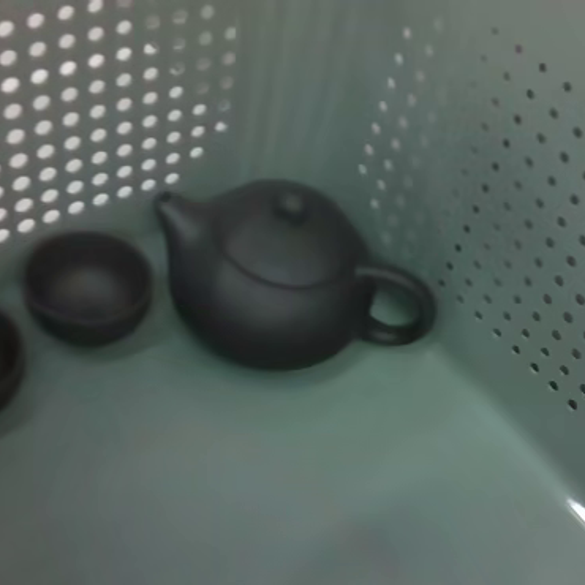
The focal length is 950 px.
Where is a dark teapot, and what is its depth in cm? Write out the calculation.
Location: (275, 277)
Endpoints: (287, 182), (309, 366)
Apparent size = sqrt((309 - 287)^2 + (366 - 182)^2) = 185 px
Actual size ≈ 7.4 cm
Distance = focal length * actual size / apparent size = 950 * 7.4 / 185 = 38.0 cm
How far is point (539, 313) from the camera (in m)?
0.351
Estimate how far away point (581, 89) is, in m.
0.294
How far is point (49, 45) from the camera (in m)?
0.292
